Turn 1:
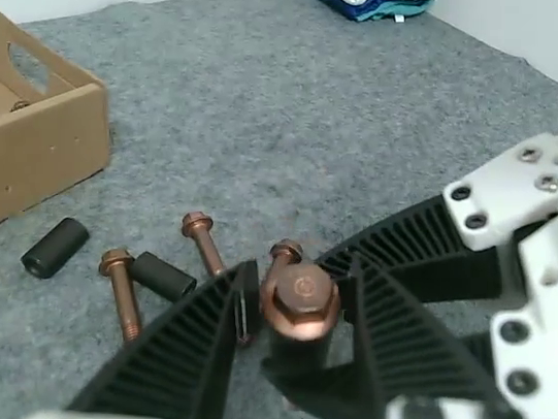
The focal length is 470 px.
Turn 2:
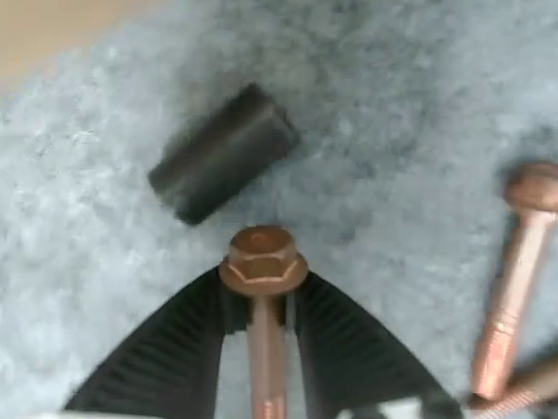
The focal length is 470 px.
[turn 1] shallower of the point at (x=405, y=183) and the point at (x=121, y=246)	the point at (x=121, y=246)
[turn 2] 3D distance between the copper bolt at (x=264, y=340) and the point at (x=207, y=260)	3 centimeters
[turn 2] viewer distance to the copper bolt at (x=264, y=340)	11 centimeters
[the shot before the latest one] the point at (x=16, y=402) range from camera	19 centimeters
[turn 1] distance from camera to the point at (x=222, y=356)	10 centimeters
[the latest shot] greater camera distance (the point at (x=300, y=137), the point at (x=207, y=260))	the point at (x=207, y=260)
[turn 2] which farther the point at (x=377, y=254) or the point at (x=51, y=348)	the point at (x=51, y=348)
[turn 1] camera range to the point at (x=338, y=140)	34 centimeters
